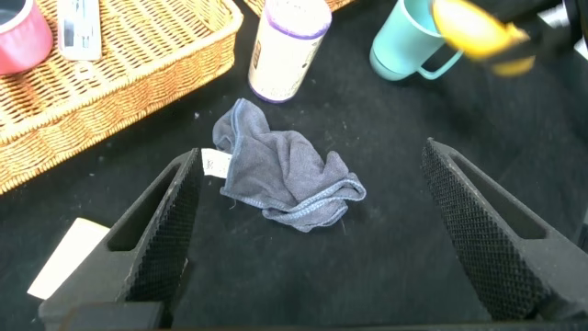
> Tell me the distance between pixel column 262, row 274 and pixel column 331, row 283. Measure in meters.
0.069
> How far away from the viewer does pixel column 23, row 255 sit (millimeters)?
239
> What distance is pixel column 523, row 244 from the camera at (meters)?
0.076
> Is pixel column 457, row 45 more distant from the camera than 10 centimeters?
Yes
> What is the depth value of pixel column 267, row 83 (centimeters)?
33.1
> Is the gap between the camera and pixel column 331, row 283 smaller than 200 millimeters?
No
